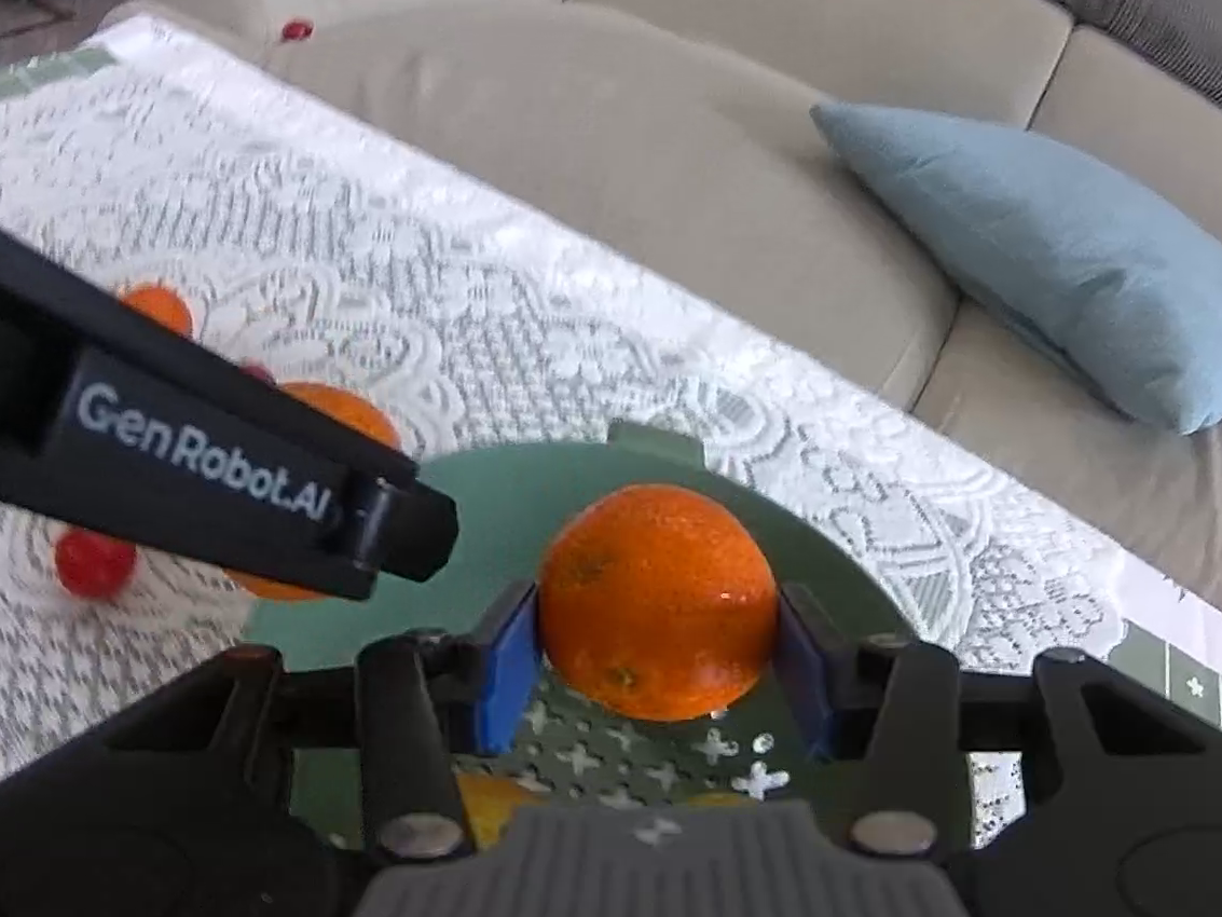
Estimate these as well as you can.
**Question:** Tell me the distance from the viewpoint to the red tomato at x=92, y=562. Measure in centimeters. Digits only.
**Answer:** 23.0

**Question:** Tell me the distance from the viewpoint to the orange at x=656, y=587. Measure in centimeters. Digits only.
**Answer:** 12.5

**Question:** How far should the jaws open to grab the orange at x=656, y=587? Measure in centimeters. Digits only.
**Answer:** 4.0

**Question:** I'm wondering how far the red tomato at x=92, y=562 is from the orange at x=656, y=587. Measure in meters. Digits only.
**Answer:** 0.226

